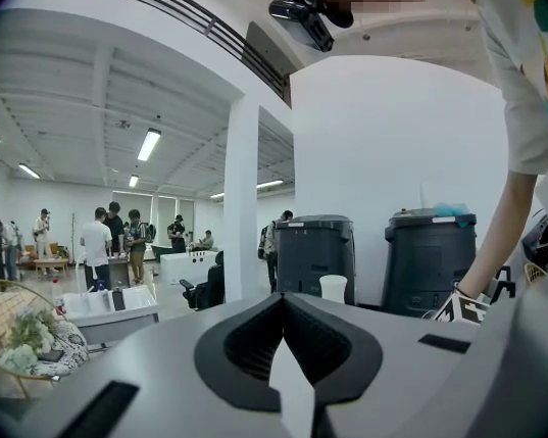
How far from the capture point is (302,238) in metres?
1.124

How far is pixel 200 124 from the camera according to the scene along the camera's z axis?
86.21 inches

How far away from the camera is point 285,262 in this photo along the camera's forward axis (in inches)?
47.77

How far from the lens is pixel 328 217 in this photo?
1.133 metres

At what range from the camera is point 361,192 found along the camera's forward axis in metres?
1.613

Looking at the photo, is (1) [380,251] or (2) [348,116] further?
(2) [348,116]

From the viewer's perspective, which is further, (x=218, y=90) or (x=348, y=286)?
(x=218, y=90)

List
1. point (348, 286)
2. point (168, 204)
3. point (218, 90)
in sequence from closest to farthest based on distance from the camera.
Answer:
1. point (348, 286)
2. point (218, 90)
3. point (168, 204)

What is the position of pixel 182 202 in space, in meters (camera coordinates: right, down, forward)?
(-3.376, -0.594, 5.232)

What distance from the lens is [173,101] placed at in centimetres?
160.7

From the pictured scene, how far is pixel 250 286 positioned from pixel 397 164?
6.528ft

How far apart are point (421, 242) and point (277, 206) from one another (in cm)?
514.0

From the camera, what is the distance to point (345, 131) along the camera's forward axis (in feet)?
5.633

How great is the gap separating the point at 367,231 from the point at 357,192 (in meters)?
0.466

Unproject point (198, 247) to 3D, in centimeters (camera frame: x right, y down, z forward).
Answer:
(-255.3, 96.3, 491.6)

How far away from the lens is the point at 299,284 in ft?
3.647

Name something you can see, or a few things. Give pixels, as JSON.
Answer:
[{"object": "small white vase", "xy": [333, 288]}]

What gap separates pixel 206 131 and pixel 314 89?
77.35 inches
